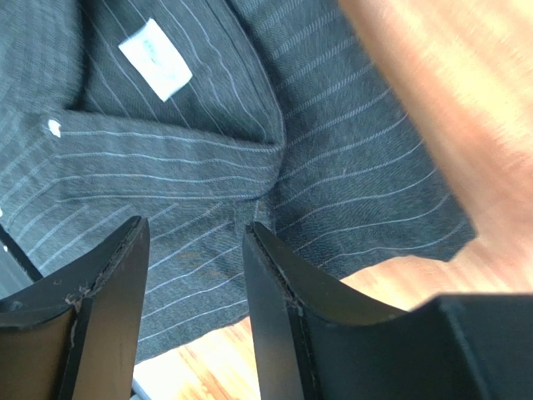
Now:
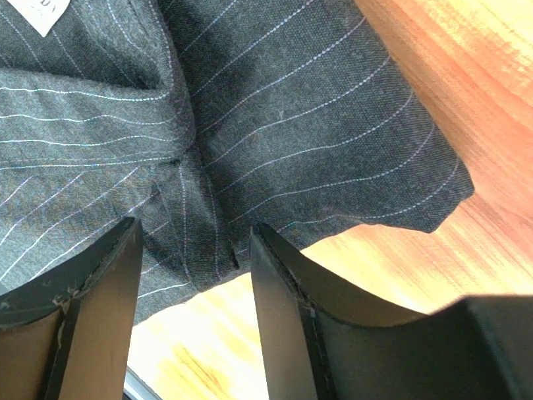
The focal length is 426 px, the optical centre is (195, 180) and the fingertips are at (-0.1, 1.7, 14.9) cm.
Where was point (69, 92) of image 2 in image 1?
[196, 140]
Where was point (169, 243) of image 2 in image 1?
[237, 264]
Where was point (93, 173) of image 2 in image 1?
[183, 206]
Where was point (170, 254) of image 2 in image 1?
[238, 272]
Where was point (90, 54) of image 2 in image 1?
[197, 116]
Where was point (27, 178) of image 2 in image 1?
[124, 206]
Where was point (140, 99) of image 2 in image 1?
[257, 149]
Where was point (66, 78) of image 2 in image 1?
[196, 130]
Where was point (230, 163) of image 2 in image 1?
[296, 206]
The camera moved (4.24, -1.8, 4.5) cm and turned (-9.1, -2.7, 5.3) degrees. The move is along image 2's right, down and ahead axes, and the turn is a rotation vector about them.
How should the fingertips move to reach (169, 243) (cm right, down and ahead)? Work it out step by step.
Match in image 1: (237, 264)
Lens distortion: small
Without the rotation = (237, 264) rotated by (9.1, 2.7, -5.3) degrees = (261, 191)
Shift in x = 261 - 169 = 92 px
Pixels from centre = 261 - 195 = 66 px
Depth = (focal length * move right - pixels from centre * move ahead) / shift = (426 * 4.24 - 66 * 4.5) / 92 = (1806.24 - 297) / 92 = 1509.24 / 92 = 16.4 cm
Right of the camera = (x - centre x) * depth / focal length = (169 - 195) * 16.4 / 426 = -1.0 cm
Down from the camera = (y - centre y) * depth / focal length = (243 - 180) * 16.4 / 426 = 2.4 cm
From the fingertips = (right, down, depth) - fingertips = (-1.0, 2.4, 16.4) - (-0.1, 1.7, 14.9) = (-0.9, 0.7, 1.5) cm
Would the fingertips close on that exact spot? maybe
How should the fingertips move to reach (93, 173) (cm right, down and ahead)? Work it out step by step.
Match in image 1: (183, 206)
Lens distortion: small
Without the rotation = (183, 206) rotated by (9.1, 2.7, -5.3) degrees = (202, 138)
Shift in x = 202 - 93 = 109 px
Pixels from centre = 202 - 195 = 7 px
Depth = (focal length * move right - pixels from centre * move ahead) / shift = (426 * 4.24 - 7 * 4.5) / 109 = (1806.24 - 31.5) / 109 = 1774.74 / 109 = 16.3 cm
Right of the camera = (x - centre x) * depth / focal length = (93 - 195) * 16.3 / 426 = -3.9 cm
Down from the camera = (y - centre y) * depth / focal length = (173 - 180) * 16.3 / 426 = -0.3 cm
From the fingertips = (right, down, depth) - fingertips = (-3.9, -0.3, 16.3) - (-0.1, 1.7, 14.9) = (-3.8, -2.0, 1.4) cm
Would the fingertips close on that exact spot? no
